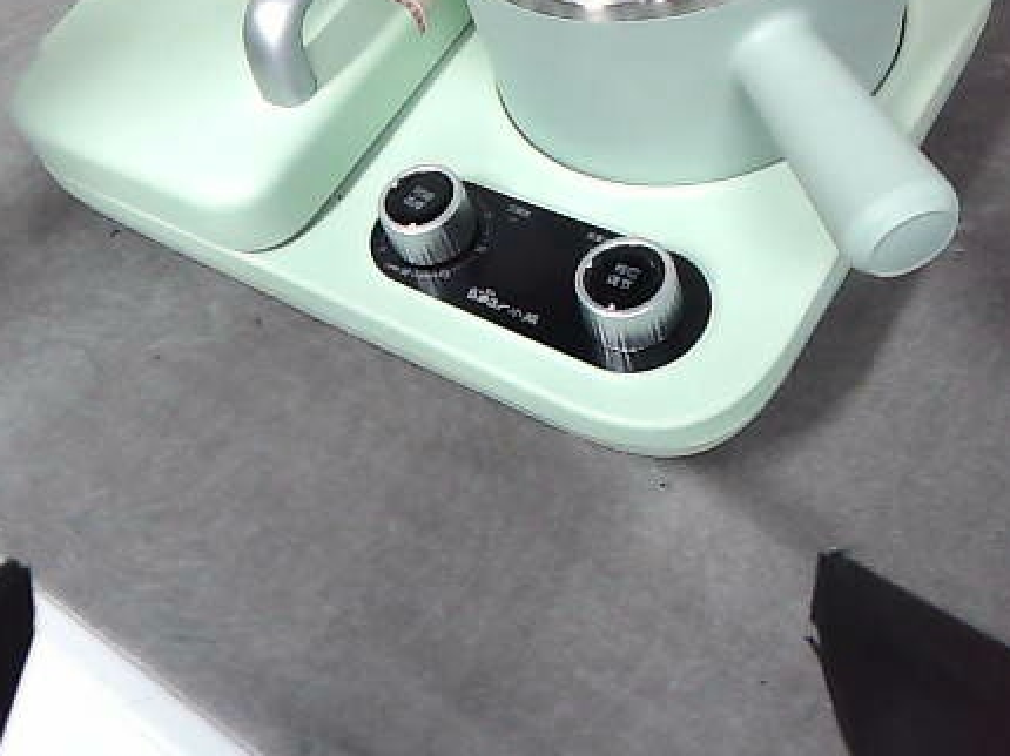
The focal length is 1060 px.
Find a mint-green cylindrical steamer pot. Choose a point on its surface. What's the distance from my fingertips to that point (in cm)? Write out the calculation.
Where the fingertips would meet: pixel (431, 593), depth: about 12.3 cm
Mint-green cylindrical steamer pot: pixel (729, 66), depth: about 33.1 cm
Forward = object depth - fingertip depth = 33.1 - 12.3 = 20.8 cm
Right of the fingertips: about 9.5 cm
Down from the fingertips: about -11.5 cm
Total distance = sqrt(forward^2 + right^2 + down^2) = sqrt(20.8^2 + 9.5^2 + (-11.5)^2) = 25.6 cm
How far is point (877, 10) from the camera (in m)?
0.347
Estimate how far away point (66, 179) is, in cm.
47.9
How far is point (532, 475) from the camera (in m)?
0.397
